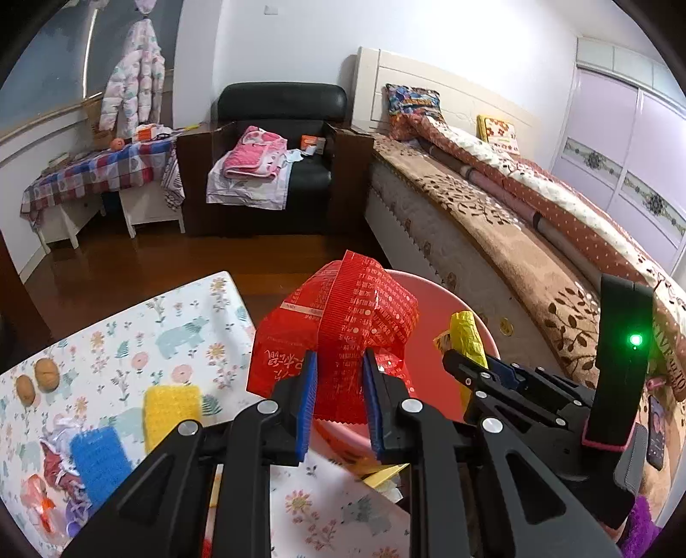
### Tell me the distance from the viewpoint to point column 245, row 210. Use cm. Round it. Tell me briefly.
Roughly 116 centimeters from the viewpoint.

### Order point column 565, row 345 and point column 269, row 125 by distance to the camera: which is closest? Tell me briefly.
Looks like point column 565, row 345.

### Give me the range from the camera to point column 376, row 100. Use cm. Round it. Tell me briefly.
It's roughly 137 centimeters from the lens.

### From this vantage point, how far off is point column 252, row 273 (cm)? Round it. Tell me briefly.
Maybe 108 centimeters.

### Measure point column 252, row 273 to point column 565, row 345, straight line. Use cm. Round it. Tell me briefly.
109 centimeters

